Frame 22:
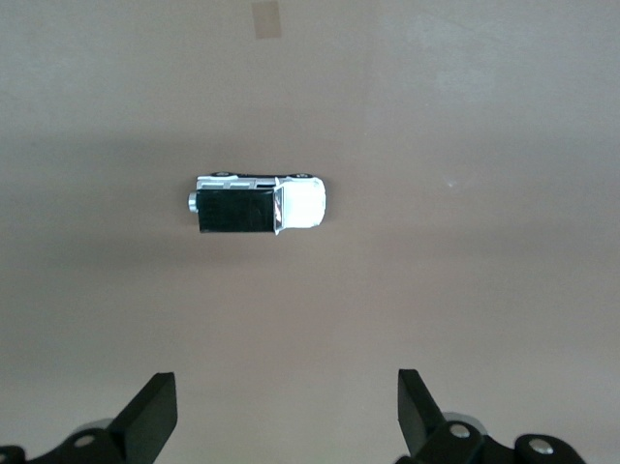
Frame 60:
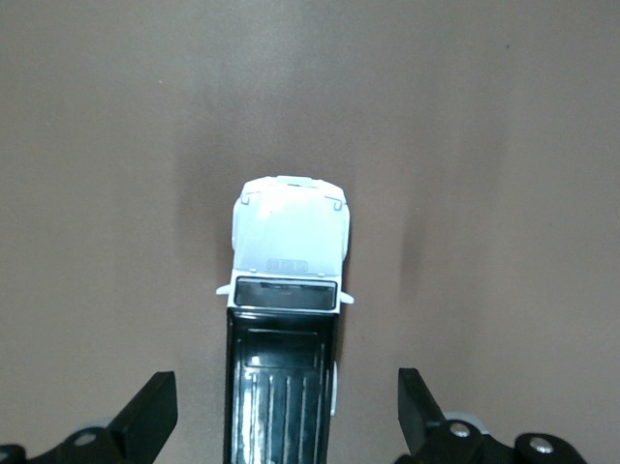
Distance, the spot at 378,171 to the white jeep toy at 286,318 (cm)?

8.6 cm

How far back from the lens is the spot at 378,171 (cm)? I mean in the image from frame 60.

18.5 cm

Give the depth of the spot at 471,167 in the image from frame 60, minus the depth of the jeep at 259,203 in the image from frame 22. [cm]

-16.4 cm

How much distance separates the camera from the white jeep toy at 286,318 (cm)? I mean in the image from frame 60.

14.4 cm

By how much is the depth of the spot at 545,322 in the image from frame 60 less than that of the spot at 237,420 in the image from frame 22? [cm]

30.4 cm

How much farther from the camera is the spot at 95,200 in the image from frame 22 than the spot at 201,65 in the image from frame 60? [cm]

20.9 cm

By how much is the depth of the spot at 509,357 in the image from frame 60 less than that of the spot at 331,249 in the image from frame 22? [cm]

22.3 cm

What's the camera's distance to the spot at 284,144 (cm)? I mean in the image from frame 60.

18.2 cm

